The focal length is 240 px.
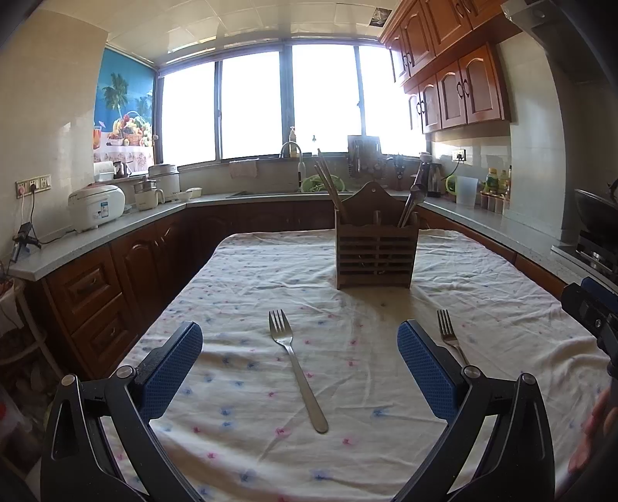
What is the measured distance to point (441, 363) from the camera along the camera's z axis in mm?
67

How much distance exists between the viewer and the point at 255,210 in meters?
1.422

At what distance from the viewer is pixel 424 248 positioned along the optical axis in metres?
0.591

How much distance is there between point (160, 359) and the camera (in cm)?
7.1

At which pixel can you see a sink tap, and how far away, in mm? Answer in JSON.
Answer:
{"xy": [301, 167], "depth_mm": 1713}

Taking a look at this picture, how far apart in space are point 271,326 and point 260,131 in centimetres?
204.7

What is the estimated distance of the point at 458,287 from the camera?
0.385 meters

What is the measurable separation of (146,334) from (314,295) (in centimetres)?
28.4

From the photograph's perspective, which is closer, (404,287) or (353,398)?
(353,398)

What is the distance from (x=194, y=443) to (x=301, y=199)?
4.354ft

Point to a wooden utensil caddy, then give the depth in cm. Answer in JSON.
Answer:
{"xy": [377, 251], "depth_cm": 39.2}

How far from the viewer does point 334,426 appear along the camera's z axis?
0.562 feet

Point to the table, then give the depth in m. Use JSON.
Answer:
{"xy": [240, 278], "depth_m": 0.469}

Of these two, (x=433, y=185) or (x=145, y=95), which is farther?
(x=145, y=95)

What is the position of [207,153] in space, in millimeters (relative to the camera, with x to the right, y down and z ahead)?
(-852, -946, 2016)

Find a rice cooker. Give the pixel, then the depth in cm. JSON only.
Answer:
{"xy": [97, 207], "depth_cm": 86.4}

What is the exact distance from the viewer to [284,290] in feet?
1.365

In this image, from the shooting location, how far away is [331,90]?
1.776m

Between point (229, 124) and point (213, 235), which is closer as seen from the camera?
point (213, 235)

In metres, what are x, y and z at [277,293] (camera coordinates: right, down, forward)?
(-0.034, 0.070, 0.411)

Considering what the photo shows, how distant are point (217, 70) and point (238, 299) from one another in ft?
7.754
